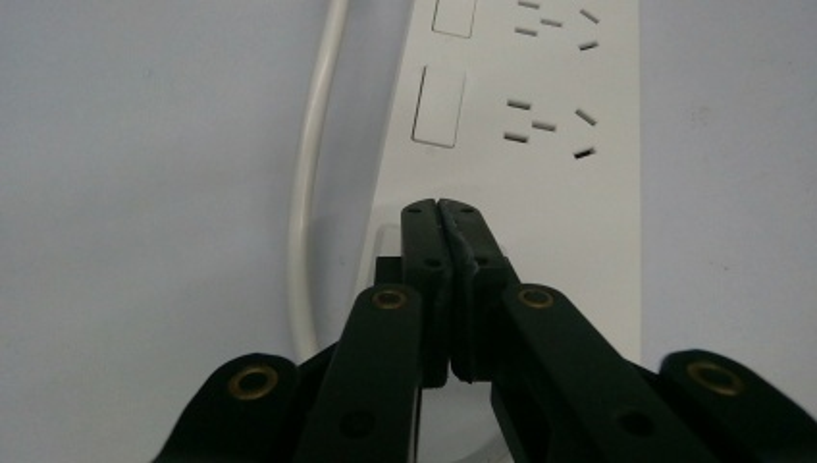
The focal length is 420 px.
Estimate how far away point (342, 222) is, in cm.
14.7
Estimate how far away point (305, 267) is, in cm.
12.7
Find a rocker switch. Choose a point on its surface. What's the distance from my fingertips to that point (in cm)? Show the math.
Where the fingertips would meet: pixel (444, 259), depth ≈ 11.4 cm
Rocker switch: pixel (438, 107), depth ≈ 13.6 cm
Ahead = object depth - fingertip depth = 13.6 - 11.4 = 2.2 cm
Right of the fingertips ≈ 0.0 cm
Down from the fingertips ≈ -4.8 cm
Total distance = √(ahead² + right² + down²) = √(2.2² + 0.0² + (-4.8)²) = 5.3 cm
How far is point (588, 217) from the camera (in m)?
0.129
